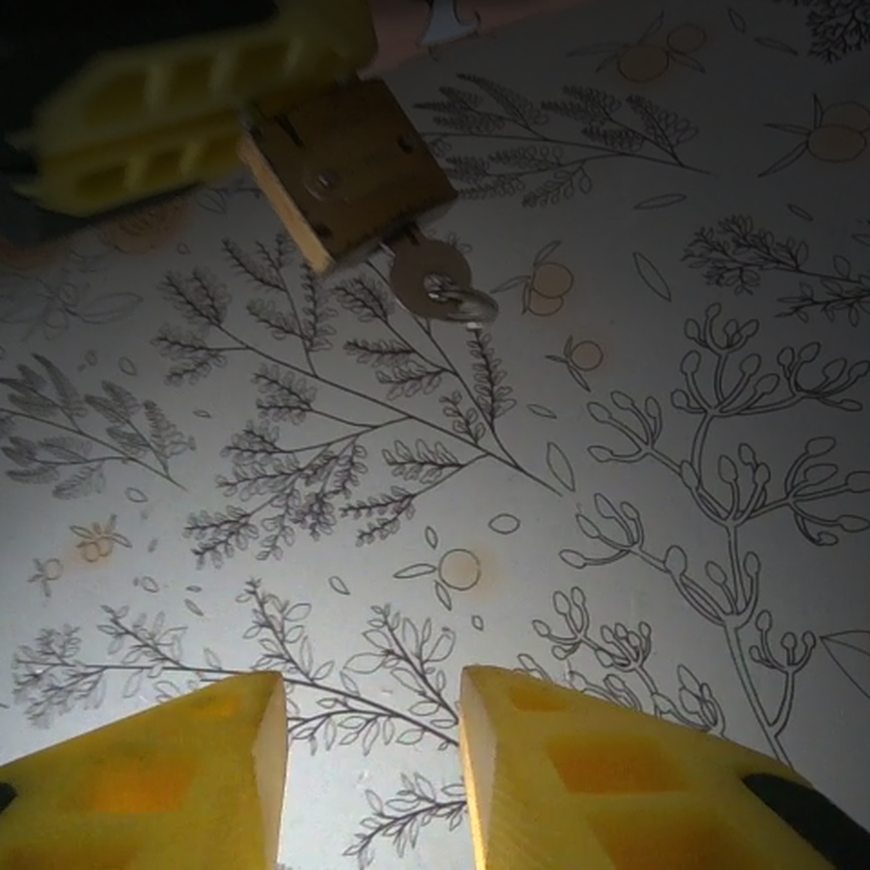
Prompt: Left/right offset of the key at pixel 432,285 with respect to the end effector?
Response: right: 0.01 m

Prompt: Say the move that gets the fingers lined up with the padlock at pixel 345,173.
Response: left: 0.00 m / up: 0.06 m

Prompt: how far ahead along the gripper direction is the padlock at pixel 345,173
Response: 0.05 m

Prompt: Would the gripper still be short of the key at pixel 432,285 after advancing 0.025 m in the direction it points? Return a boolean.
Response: true

